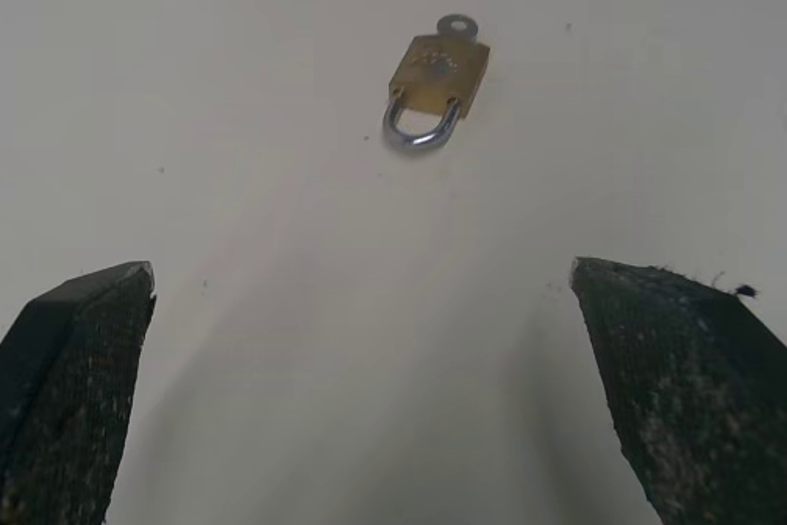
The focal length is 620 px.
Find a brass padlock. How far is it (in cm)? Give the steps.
Location: (444, 66)
Endpoints: (400, 66), (472, 101)
Span in the image = √((472 - 400)² + (101 - 66)²) = 80 px
Real span ≈ 2.3 cm
Depth = focal length · real span / span in the image = 620 · 2.3 / 80 = 17.8 cm
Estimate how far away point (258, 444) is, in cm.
12.9
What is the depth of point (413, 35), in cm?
19.5
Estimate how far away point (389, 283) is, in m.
0.147
